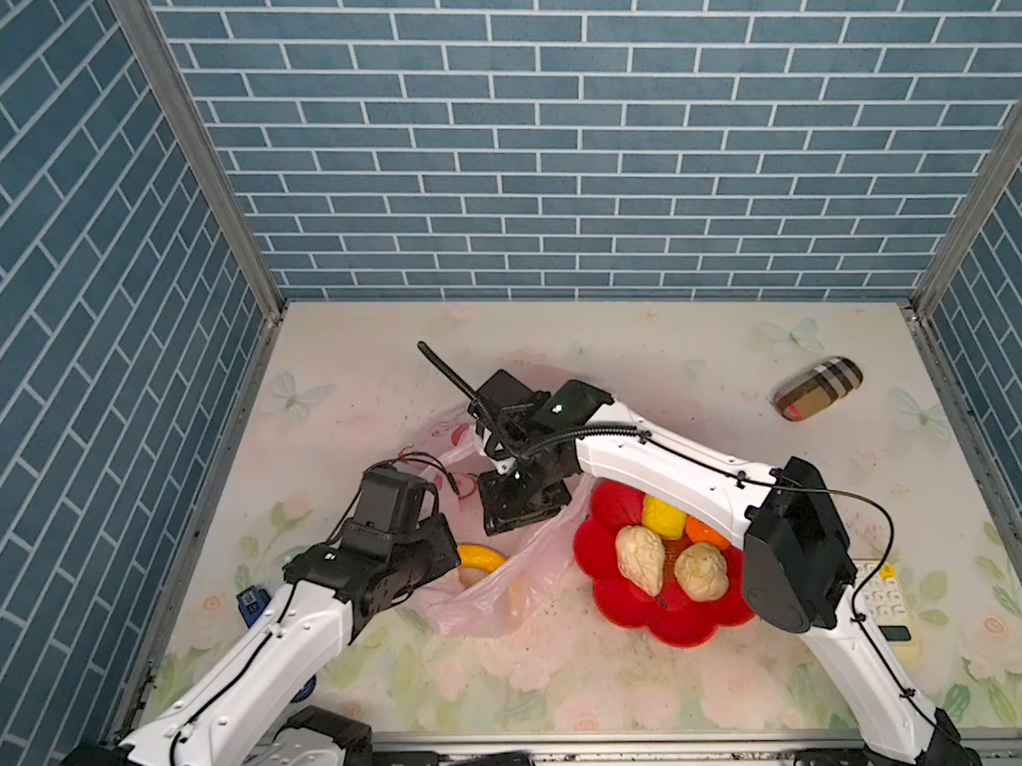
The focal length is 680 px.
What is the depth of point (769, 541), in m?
0.530
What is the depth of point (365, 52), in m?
0.919
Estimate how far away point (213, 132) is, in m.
1.009
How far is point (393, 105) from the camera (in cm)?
97.7
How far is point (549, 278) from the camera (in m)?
1.236
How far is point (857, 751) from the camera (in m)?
0.775
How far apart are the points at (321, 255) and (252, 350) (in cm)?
21.1
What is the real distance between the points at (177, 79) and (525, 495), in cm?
74.2
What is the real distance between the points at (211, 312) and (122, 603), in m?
0.447
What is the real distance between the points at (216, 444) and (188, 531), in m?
0.149
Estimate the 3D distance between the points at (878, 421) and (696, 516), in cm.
61.7
